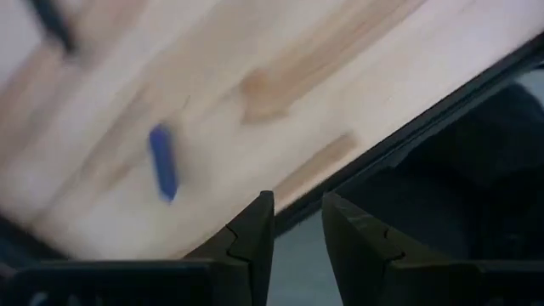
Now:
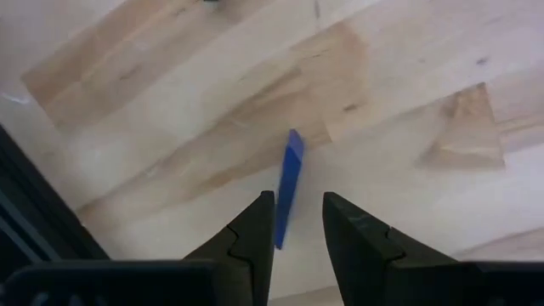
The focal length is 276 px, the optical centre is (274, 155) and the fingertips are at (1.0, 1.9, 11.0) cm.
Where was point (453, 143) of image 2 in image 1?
[257, 106]
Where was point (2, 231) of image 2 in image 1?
out of view
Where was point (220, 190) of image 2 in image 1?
[127, 178]
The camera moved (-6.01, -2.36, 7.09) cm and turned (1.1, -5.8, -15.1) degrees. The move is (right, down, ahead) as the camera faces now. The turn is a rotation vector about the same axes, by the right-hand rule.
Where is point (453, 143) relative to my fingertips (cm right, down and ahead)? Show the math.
Same point in image 1: (257, 106)
Lens distortion: small
Without the rotation = (257, 106) rotated by (-1.1, 5.8, 15.1) degrees = (297, 112)
Parallax in x = 297 − 453 = -156 px
Pixels from centre = 297 − 274 = 23 px
Depth = (focal length × move right − pixels from centre × move ahead) ÷ parallax = (276 × (-6.01) − 23 × 7.09) ÷ (-156) = (-1658.76 − 163.07) ÷ (-156) = -1821.83 ÷ (-156) = 11.7 cm
Right of the camera = (x − centre x) × depth ÷ focal length = (453 − 274) × 11.7 ÷ 276 = 7.6 cm
Down from the camera = (y − centre y) × depth ÷ focal length = (143 − 155) × 11.7 ÷ 276 = -0.5 cm
From the fingertips = (right, down, depth) − fingertips = (7.6, -0.5, 11.7) − (1.0, 1.9, 11.0) = (6.6, -2.4, 0.7) cm
Between the fingers? no
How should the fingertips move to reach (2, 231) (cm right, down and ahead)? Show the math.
Same point in image 1: out of view, so can't triangulate
Depth by eye ≈ 14.4 cm
Right of the camera = (x − centre x) × depth ÷ focal length = (2 − 274) × 14.4 ÷ 276 = -14.2 cm
Down from the camera = (y − centre y) × depth ÷ focal length = (231 − 155) × 14.4 ÷ 276 = 4.0 cm
From the fingertips = (right, down, depth) − fingertips = (-14.2, 4.0, 14.4) − (1.0, 1.9, 11.0) = (-15.2, 2.1, 3.4) cm
Between the fingers? no
